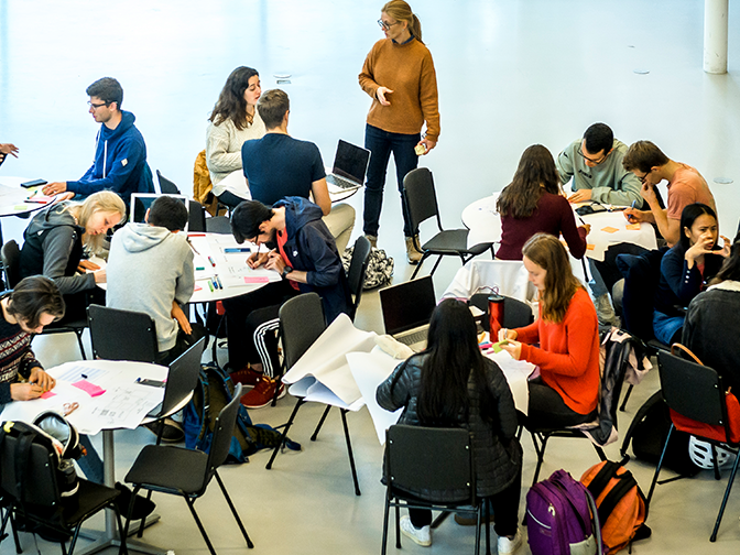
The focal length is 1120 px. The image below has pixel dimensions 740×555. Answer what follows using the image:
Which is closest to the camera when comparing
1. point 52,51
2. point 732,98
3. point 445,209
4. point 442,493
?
point 442,493

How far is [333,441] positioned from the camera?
5.88 m

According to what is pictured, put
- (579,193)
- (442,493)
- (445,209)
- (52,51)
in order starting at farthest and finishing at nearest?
(52,51)
(445,209)
(579,193)
(442,493)

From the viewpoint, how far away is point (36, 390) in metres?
4.75

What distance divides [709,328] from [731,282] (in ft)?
0.76

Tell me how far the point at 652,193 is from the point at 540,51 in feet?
22.6

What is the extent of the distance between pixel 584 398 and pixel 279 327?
185 cm

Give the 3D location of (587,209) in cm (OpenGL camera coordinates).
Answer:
(139, 43, -708)

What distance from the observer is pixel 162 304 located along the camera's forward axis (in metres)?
5.65

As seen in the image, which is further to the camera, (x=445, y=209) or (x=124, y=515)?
(x=445, y=209)

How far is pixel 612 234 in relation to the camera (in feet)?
22.0

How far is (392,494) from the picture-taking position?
182 inches

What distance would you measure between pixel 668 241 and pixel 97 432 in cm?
362

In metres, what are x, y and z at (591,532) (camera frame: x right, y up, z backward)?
(0.93, -1.07, -4.65)

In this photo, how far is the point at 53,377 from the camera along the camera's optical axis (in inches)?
195

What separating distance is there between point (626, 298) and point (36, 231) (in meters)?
3.24

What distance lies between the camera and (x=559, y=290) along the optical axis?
494 cm

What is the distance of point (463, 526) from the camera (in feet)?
16.7

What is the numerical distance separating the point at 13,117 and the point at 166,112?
1509mm

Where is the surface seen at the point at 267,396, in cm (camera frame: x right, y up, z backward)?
(-58, -67, -631)

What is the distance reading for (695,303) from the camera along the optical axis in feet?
16.5

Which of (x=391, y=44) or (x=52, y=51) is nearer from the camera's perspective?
(x=391, y=44)

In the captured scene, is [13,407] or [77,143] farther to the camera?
[77,143]
